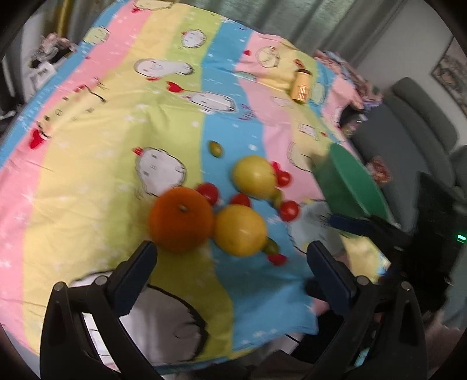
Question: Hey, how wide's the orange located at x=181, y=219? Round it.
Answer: roughly 6 centimeters

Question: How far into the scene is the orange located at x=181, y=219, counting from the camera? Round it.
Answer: roughly 15 centimeters

